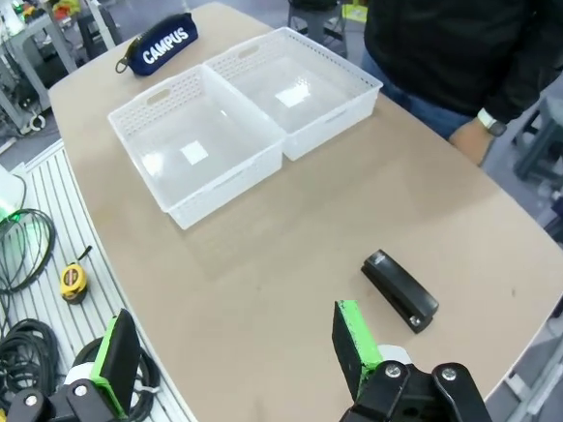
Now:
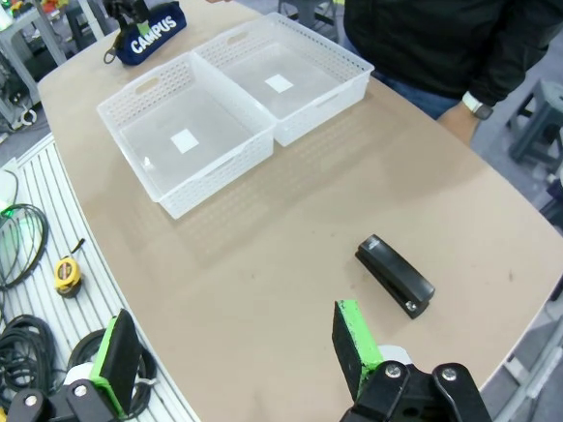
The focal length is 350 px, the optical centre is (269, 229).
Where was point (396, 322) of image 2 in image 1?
[400, 336]
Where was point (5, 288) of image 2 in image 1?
[10, 292]
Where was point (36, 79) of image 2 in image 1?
[46, 85]
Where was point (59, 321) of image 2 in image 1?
[64, 327]
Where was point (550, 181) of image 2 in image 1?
[555, 198]
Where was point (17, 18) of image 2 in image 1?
[29, 24]
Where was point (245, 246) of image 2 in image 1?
[252, 258]
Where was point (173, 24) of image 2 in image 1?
[185, 36]
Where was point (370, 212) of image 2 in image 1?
[377, 227]
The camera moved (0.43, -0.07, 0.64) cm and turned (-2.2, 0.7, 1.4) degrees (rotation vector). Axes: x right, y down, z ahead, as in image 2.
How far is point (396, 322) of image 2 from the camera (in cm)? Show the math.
Same point in image 1: (400, 336)
Lens distortion: too large to triangulate
Estimated depth ≈ 42.2 cm
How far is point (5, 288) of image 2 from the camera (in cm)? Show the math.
Same point in image 1: (10, 292)
Lens distortion: too large to triangulate
Estimated depth ≈ 65.3 cm
